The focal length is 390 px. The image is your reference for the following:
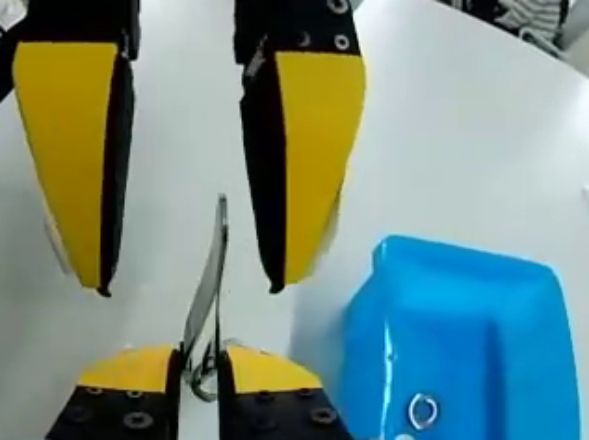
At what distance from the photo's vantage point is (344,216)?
24.6 centimetres

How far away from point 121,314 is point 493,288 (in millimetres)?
195

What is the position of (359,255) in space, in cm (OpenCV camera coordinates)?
(3.9, 2.1, 23.1)

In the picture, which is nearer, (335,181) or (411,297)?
(335,181)

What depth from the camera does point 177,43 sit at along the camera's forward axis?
12.73 inches

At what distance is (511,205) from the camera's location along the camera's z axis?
0.303 metres

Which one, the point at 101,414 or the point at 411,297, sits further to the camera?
the point at 411,297

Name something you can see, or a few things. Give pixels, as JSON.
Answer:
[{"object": "tweezers", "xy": [201, 314]}]

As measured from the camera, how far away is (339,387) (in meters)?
0.179

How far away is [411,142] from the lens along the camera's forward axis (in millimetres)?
315

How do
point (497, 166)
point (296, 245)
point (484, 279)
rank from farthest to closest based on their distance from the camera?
point (497, 166) > point (484, 279) > point (296, 245)

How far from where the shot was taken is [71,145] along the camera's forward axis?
0.061 metres

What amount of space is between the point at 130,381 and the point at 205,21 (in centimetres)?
37.5

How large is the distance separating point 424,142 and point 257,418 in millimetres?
290

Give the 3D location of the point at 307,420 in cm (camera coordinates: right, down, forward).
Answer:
(0.5, 4.3, 7.7)

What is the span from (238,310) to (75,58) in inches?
5.98

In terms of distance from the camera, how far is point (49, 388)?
0.451ft

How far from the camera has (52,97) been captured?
58mm
